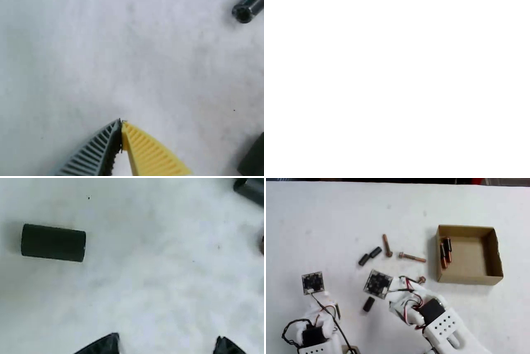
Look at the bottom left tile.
<question>If I'm looking through this camera, how far away is the lone sleeve located at 53,243? Tell me briefly.</question>
<answer>Roughly 17.1 cm from the viewpoint.</answer>
<question>How wide must the gripper open to fit around the lone sleeve located at 53,243? Tell me briefly.</question>
<answer>About 1.7 cm, judging by the image.</answer>
<question>Okay, and how long is the lone sleeve located at 53,243? Tell me briefly.</question>
<answer>3.3 cm or so.</answer>
